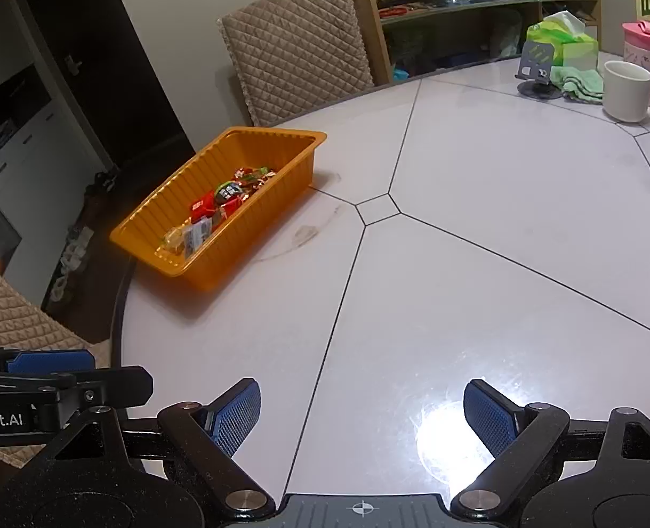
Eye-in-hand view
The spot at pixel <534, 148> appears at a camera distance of 485 mm.
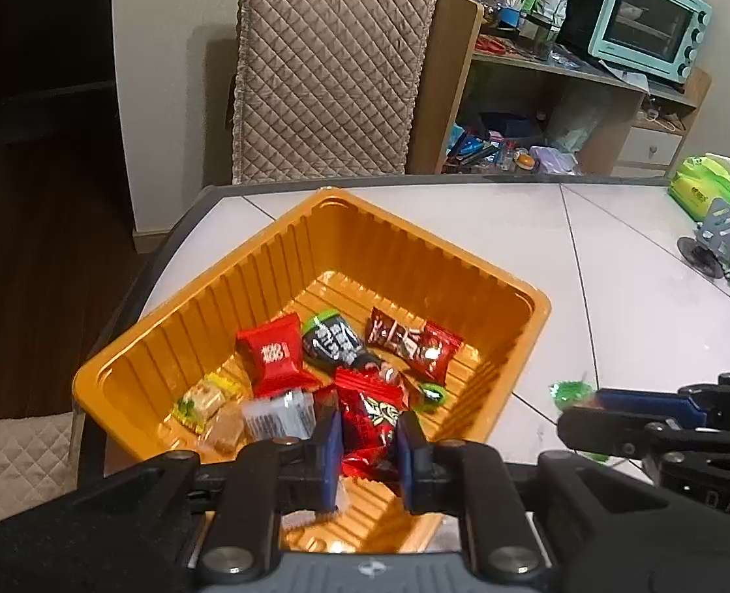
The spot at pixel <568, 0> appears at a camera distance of 1065 mm.
